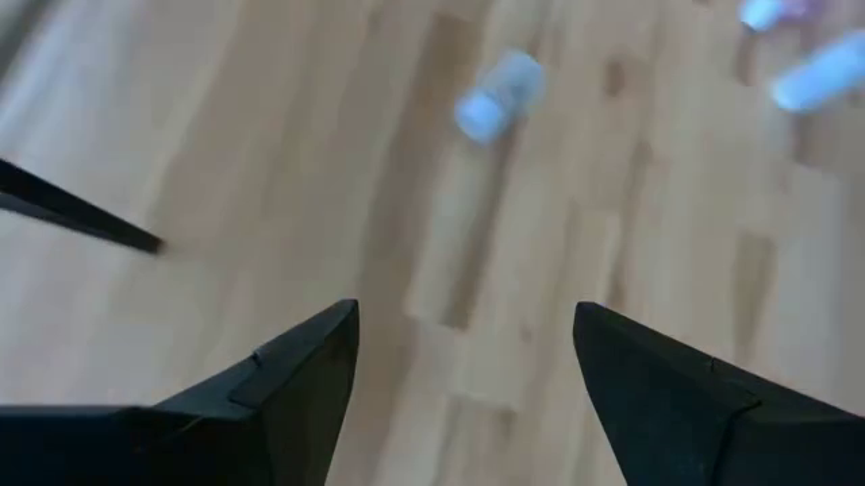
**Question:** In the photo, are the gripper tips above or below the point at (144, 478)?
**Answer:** Above

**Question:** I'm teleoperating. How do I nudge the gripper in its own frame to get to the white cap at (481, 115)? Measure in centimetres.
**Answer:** Right by 2.0cm; up by 3.8cm; forward by 21.1cm

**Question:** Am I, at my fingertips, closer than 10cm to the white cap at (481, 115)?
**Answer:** Nope

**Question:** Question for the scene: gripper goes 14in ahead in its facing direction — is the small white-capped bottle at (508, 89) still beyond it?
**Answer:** Nope

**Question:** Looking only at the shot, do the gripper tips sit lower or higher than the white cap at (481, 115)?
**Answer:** Lower

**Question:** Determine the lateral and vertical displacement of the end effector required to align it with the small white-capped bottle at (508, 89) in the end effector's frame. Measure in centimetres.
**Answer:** Right by 3.9cm; up by 5.4cm

